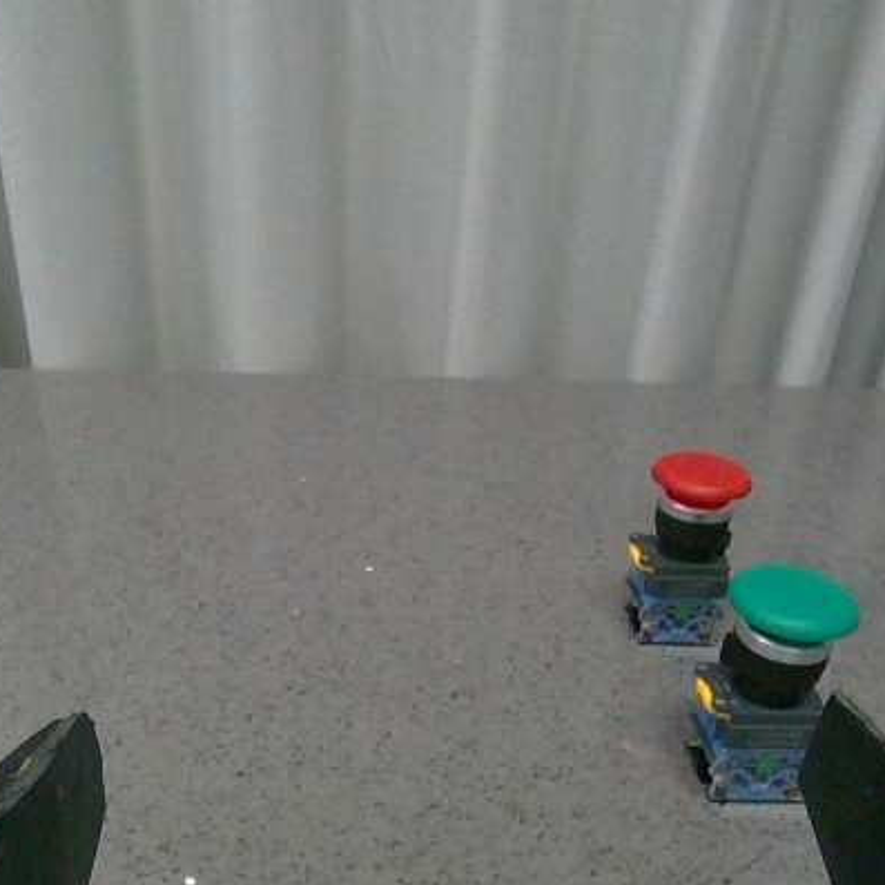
Query: Not the pixel distance, the real one: how far is the green-capped switch at pixel (792, 603) from the red-capped switch at pixel (701, 478), in millimeters? Tell me briefly.
Result: Roughly 94mm in a straight line.
Query: Of the green-capped switch at pixel (792, 603) and the red-capped switch at pixel (701, 478), which is a longer way from the camera? Tell me briefly.
Result: The red-capped switch, by depth.
Query: What width must the gripper clear to close on the red-capped switch at pixel (701, 478), in millimeters? Tell me briefly.
Result: Roughly 36mm.
